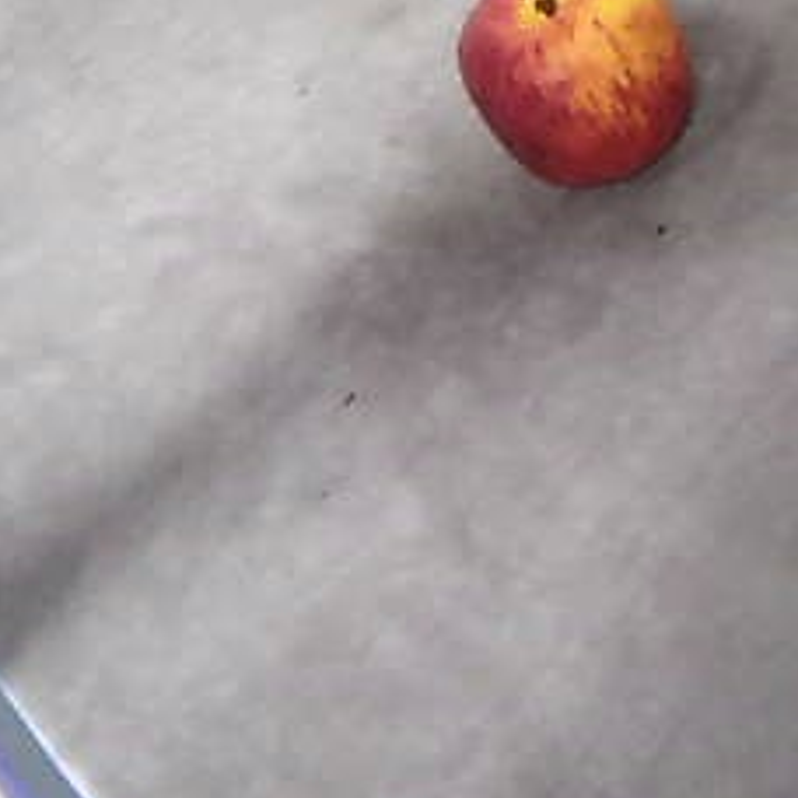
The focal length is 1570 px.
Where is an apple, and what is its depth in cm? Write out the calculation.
Pixel: (568, 54)
Edges: (488, 125), (671, 15)
Size in the image = √((671 - 488)² + (125 - 15)²) = 214 px
True size ≈ 6.7 cm
Depth = focal length · true size / size in the image = 1570 · 6.7 / 214 = 49.2 cm
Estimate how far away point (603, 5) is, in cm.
49.3
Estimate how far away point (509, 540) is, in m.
0.471
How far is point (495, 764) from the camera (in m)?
0.430
